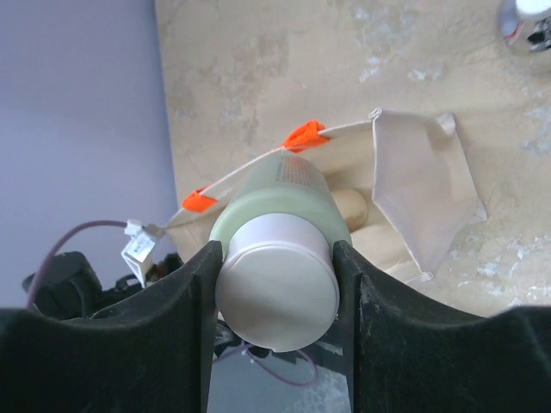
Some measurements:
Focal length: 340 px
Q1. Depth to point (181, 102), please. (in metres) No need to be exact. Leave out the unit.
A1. 0.81

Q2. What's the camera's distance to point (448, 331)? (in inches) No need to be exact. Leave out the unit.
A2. 2

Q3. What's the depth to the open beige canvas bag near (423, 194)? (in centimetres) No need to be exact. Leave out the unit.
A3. 33

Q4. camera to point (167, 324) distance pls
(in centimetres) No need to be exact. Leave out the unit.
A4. 8

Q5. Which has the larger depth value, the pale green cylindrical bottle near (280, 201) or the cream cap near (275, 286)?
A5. pale green cylindrical bottle

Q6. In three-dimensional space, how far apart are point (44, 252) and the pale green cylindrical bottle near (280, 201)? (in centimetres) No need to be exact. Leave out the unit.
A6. 74

